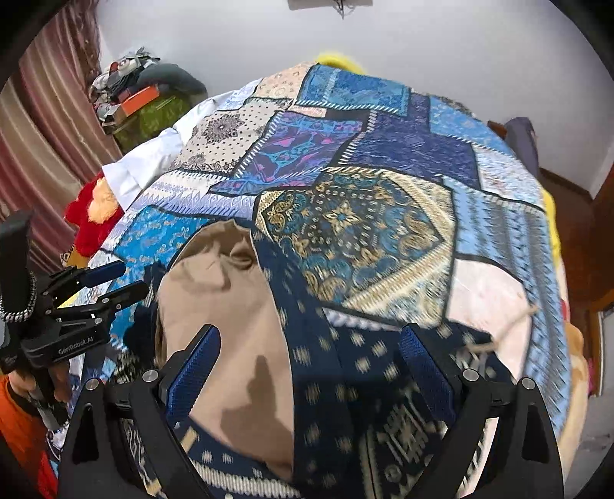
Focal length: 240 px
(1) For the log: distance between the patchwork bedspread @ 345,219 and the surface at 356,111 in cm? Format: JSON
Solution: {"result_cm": 34.2}
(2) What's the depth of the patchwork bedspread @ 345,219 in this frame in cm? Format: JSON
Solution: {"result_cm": 24.1}
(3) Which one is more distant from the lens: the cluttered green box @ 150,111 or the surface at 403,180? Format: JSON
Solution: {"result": "cluttered green box @ 150,111"}
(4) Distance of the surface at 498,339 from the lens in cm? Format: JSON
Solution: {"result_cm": 14.8}
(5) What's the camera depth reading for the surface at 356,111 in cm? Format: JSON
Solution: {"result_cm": 43.1}
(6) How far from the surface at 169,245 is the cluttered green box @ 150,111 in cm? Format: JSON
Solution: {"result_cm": 128.9}
